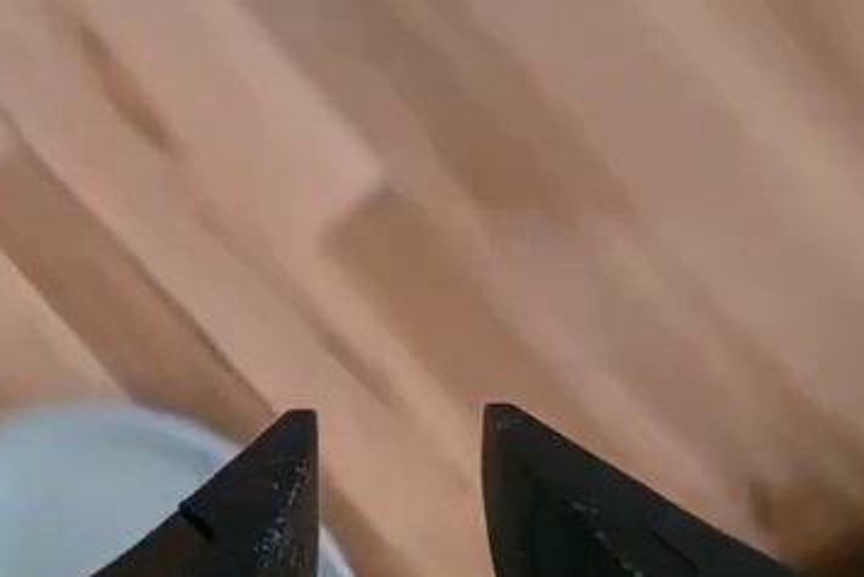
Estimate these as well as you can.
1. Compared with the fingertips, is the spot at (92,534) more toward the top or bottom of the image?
bottom
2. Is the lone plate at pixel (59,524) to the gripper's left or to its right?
left
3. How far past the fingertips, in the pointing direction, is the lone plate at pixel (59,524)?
0.176 m
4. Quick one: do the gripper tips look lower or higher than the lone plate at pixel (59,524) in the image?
higher
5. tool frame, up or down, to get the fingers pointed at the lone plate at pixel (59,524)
down
